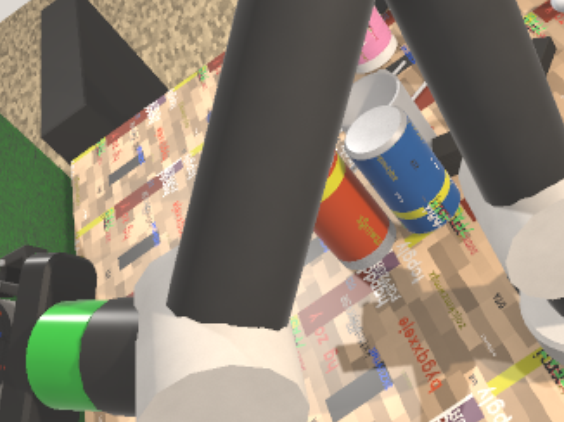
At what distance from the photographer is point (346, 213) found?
822 millimetres

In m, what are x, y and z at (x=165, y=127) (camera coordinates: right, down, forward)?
(-0.170, -0.123, 1.291)

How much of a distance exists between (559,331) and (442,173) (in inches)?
8.49

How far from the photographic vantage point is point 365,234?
84.2 cm

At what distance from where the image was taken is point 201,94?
1.293m

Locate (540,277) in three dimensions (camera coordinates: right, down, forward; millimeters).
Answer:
(174, 45, 583)

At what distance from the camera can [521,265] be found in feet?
1.880

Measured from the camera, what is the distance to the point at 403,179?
795 millimetres

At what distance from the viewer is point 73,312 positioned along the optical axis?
0.541m

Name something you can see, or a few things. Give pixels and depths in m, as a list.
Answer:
- can (402,168): 0.788 m

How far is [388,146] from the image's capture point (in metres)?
0.772

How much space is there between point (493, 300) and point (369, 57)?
0.416m

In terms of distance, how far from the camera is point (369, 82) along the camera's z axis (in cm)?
90.7
